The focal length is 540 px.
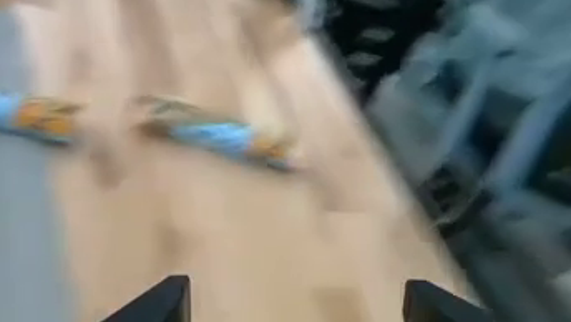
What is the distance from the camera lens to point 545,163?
4.087 feet

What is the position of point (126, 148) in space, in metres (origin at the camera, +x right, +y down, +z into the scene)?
(-0.106, -0.008, 0.356)

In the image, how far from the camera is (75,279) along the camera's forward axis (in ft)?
0.85

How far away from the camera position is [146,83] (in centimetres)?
42.7

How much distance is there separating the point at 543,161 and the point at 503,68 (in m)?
0.39

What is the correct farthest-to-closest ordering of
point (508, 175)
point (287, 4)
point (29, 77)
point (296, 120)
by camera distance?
point (508, 175) > point (287, 4) > point (296, 120) > point (29, 77)

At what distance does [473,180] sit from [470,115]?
1.22 metres

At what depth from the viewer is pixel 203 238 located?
1.047 feet

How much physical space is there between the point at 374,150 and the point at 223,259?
0.763 feet

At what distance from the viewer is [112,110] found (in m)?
0.38

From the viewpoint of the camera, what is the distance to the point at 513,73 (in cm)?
154.5

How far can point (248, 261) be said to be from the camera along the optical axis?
320mm

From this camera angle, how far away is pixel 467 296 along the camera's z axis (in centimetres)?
38.4

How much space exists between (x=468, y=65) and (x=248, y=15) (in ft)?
3.93

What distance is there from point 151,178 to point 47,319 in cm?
12.5

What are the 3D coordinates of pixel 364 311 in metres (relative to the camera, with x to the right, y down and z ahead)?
(0.049, 0.093, 0.329)

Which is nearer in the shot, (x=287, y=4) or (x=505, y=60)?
(x=287, y=4)

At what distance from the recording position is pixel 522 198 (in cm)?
129.2

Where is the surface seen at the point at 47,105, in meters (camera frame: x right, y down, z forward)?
(-0.149, -0.035, 0.333)

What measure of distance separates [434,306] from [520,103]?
1.56 metres

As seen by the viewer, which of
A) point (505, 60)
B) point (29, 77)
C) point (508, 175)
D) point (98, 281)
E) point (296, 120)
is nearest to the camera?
point (98, 281)

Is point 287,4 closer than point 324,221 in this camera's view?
No

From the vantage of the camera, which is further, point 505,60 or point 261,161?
point 505,60
